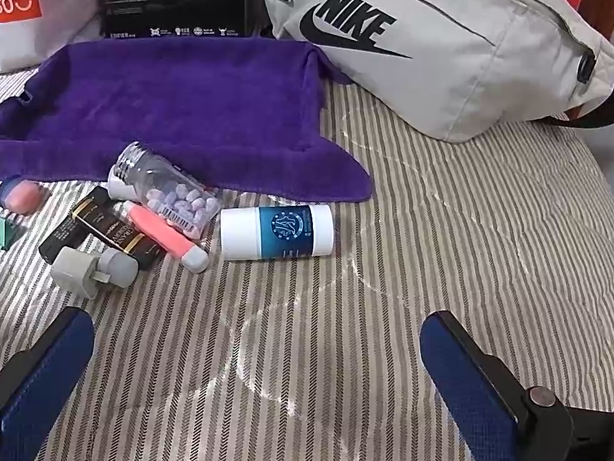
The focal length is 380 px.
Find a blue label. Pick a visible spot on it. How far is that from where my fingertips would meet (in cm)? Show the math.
Where the fingertips would meet: pixel (261, 307), depth ≈ 12.9 cm
Blue label: pixel (286, 228), depth ≈ 25.0 cm
Ahead = object depth - fingertip depth = 25.0 - 12.9 = 12.1 cm
Right of the fingertips ≈ 1.7 cm
Down from the fingertips ≈ -1.9 cm
Total distance = sqrt(ahead^2 + right^2 + down^2) = sqrt(12.1^2 + 1.7^2 + (-1.9)^2) = 12.4 cm
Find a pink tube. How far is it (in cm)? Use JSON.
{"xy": [148, 223], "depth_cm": 28.1}
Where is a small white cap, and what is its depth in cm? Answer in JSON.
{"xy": [116, 189], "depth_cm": 29.1}
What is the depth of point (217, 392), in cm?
20.7
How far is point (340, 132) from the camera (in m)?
0.37
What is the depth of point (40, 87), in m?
0.39
